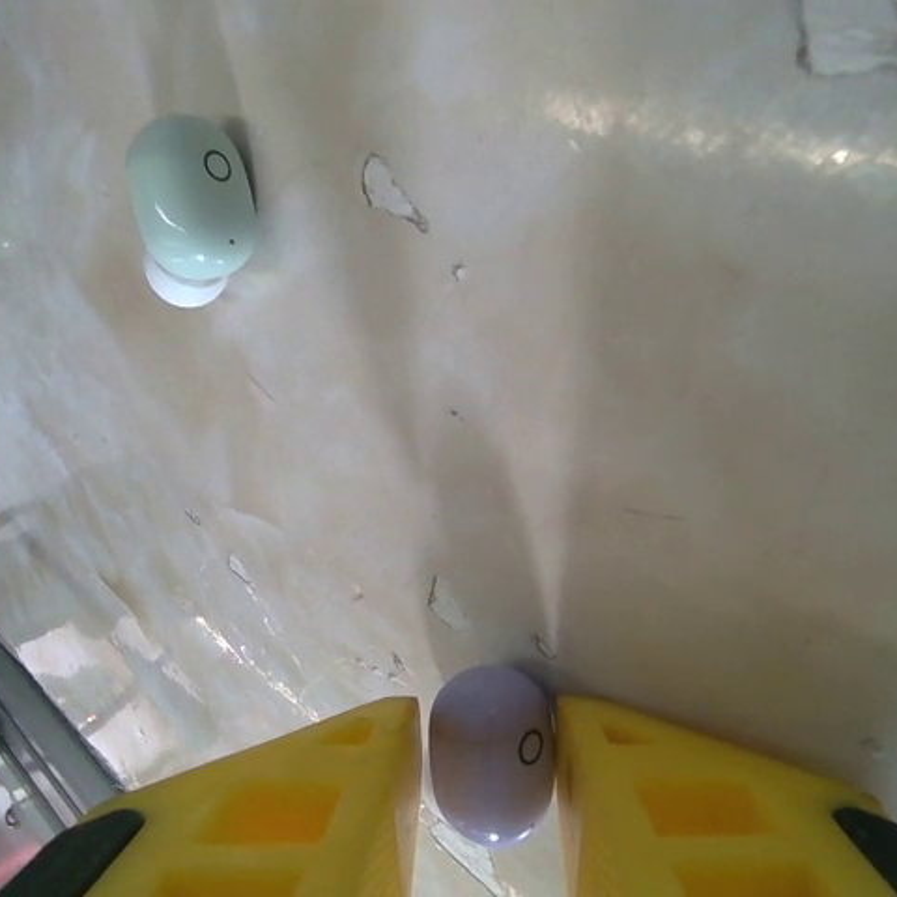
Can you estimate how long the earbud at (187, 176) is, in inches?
Maybe 1 in.

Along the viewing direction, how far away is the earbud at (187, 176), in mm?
It's about 95 mm away.

